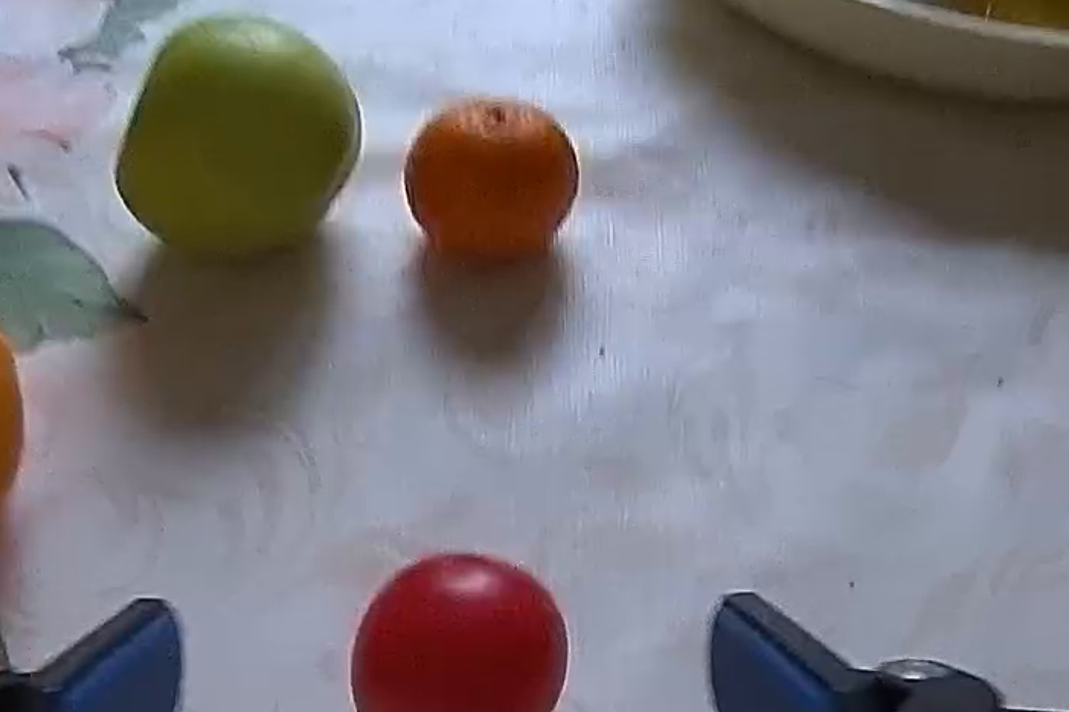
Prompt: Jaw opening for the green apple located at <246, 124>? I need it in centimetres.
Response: 4.5 cm

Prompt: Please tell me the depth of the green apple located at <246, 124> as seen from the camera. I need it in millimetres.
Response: 215 mm

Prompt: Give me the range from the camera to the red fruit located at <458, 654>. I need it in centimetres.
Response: 14.8 cm

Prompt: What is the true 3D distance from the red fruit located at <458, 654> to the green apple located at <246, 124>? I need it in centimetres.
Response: 11.5 cm

